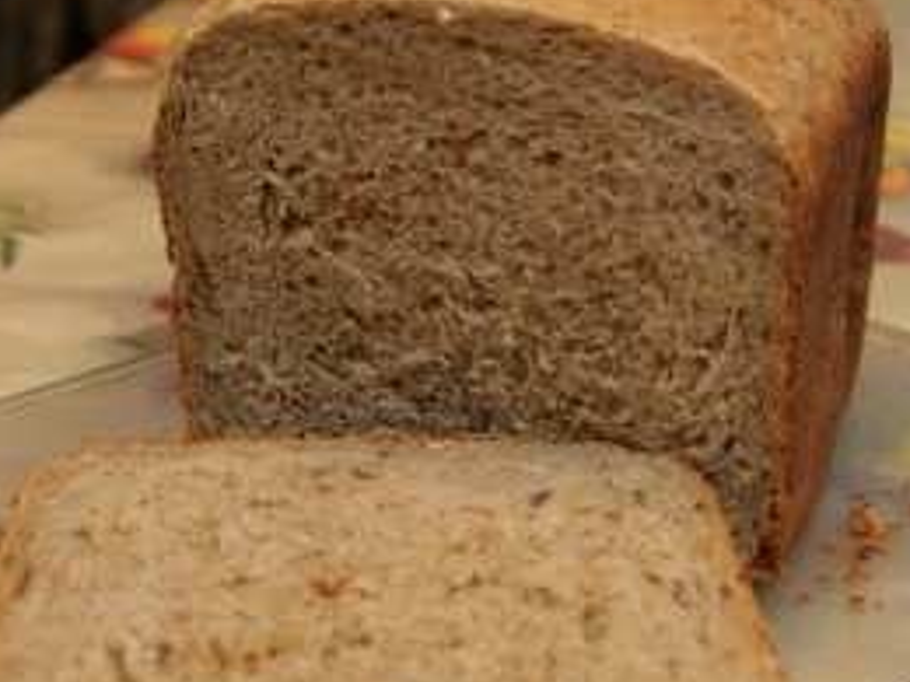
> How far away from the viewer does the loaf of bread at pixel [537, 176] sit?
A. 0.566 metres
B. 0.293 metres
A
